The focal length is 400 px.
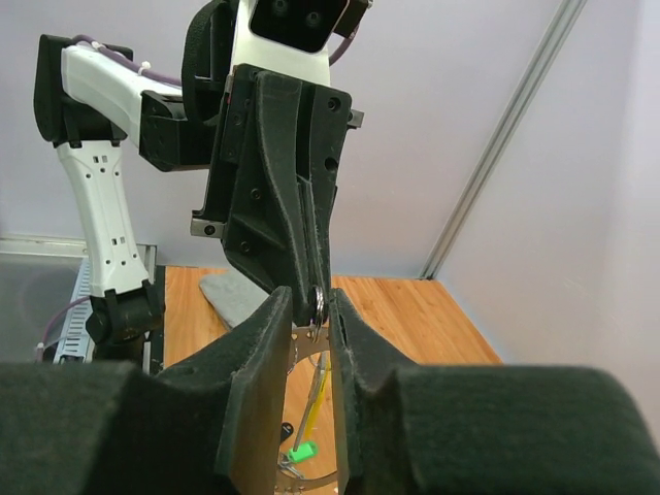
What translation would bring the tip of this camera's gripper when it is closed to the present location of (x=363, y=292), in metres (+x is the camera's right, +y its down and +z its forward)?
(0.094, 0.093, 0.808)

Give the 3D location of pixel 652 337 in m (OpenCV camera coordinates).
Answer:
(0.533, 0.152, 0.650)

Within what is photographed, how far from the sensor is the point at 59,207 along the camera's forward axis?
75.2cm

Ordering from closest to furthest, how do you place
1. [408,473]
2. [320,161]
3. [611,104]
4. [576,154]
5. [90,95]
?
[408,473]
[320,161]
[90,95]
[611,104]
[576,154]

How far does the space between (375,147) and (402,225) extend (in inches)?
9.42

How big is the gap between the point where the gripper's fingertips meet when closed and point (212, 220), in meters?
0.103

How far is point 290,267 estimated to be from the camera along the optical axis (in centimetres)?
17.7

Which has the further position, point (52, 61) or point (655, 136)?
point (655, 136)

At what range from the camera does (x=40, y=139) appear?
0.679 meters

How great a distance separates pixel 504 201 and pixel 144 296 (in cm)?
79.8

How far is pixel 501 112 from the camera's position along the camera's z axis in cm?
92.3

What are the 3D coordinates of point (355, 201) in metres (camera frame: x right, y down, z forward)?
(0.067, -0.102, 0.947)

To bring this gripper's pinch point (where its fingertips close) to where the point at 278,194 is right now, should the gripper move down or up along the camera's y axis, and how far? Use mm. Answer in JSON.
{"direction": "up", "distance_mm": 43}

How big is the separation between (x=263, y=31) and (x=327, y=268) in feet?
0.418

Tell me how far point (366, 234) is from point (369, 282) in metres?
0.119

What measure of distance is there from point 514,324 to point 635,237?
30.5 cm

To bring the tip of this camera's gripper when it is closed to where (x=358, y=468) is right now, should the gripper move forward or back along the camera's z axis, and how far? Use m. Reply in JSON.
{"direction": "back", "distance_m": 0.094}

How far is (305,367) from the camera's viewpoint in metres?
0.710

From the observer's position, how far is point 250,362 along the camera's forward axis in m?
0.080

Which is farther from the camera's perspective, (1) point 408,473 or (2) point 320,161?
(2) point 320,161

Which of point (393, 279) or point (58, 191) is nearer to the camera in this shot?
point (58, 191)

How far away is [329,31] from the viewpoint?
0.208 m

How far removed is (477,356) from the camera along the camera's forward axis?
883 millimetres

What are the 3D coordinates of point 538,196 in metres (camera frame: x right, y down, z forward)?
(0.457, -0.105, 0.860)

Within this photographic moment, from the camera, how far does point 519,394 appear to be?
0.105ft

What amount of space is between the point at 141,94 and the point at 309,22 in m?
0.204

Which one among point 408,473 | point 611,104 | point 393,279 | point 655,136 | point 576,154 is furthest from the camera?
point 393,279
